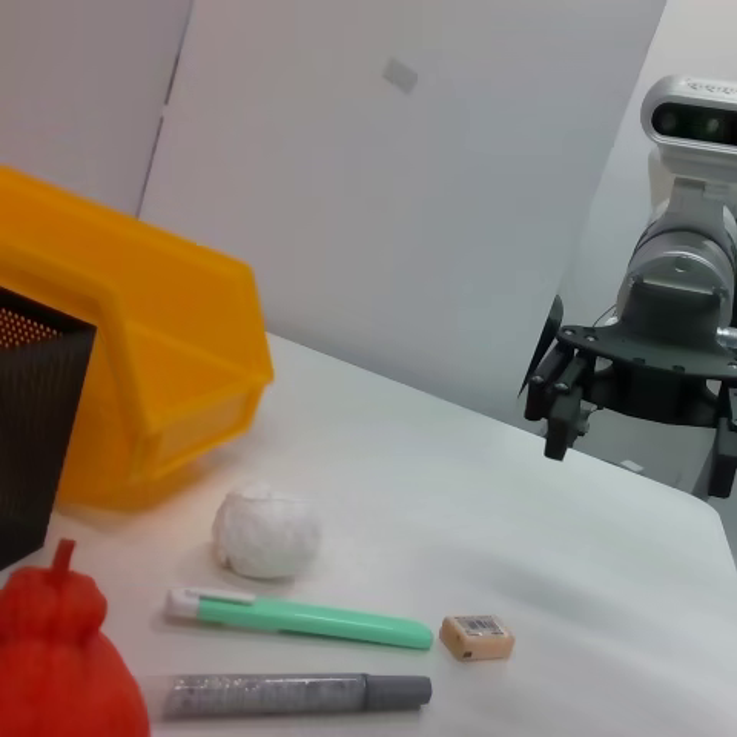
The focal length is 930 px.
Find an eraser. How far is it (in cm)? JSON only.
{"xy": [475, 634], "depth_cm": 46.7}
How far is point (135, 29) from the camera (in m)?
0.757
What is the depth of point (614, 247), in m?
2.375
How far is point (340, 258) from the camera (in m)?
0.880
